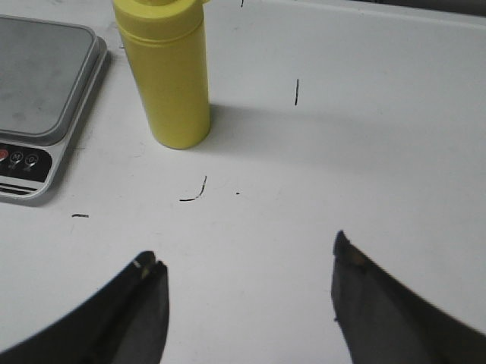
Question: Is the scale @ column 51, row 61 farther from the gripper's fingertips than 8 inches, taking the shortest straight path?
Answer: Yes

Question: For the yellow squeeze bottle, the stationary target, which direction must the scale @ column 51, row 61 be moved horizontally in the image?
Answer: Right

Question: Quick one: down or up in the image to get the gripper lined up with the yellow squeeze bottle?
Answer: Up

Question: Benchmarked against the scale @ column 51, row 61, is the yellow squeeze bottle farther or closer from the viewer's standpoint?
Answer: Closer

